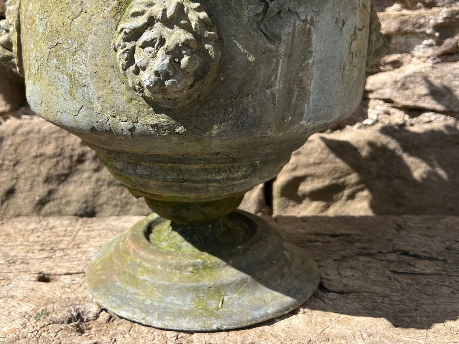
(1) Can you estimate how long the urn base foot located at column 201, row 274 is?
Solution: 19.4 centimeters
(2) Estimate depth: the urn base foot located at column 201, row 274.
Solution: 69.1 centimeters
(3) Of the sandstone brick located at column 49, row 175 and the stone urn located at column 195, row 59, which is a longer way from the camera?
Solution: The sandstone brick
